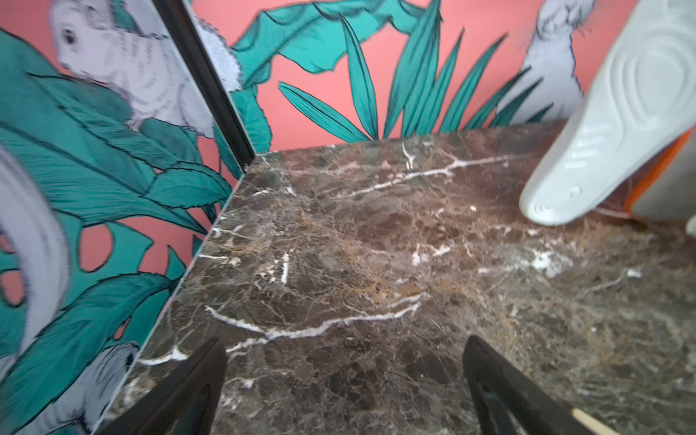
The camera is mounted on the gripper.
Q1. Would a move to the left bring the gripper in line with the white insole at (617,112)?
A1. no

Q2. How far does the hand have to reach forward to get level with the white insole at (617,112) in cm? No need to be exact.
A2. about 11 centimetres

